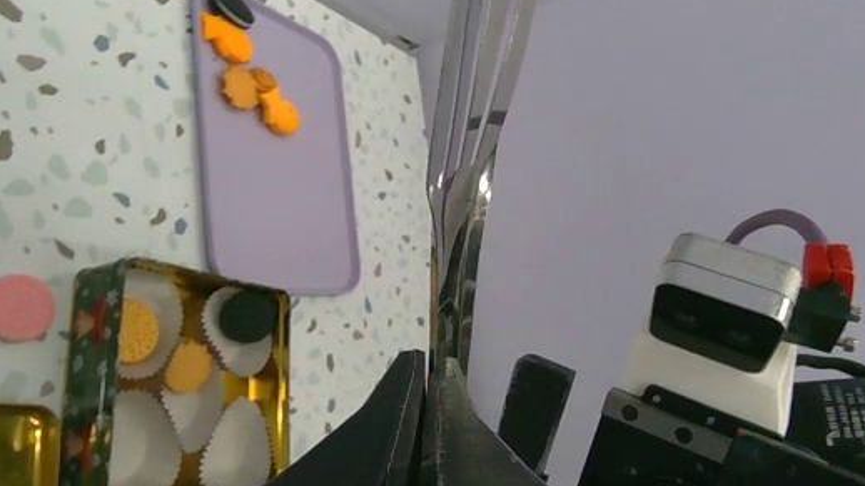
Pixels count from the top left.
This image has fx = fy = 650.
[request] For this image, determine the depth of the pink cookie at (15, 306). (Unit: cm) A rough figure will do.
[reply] 42 cm
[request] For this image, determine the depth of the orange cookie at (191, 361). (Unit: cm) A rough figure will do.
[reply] 51 cm
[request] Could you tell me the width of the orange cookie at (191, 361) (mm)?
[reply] 34 mm
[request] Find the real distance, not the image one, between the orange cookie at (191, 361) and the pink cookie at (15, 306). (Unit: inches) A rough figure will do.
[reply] 5 in
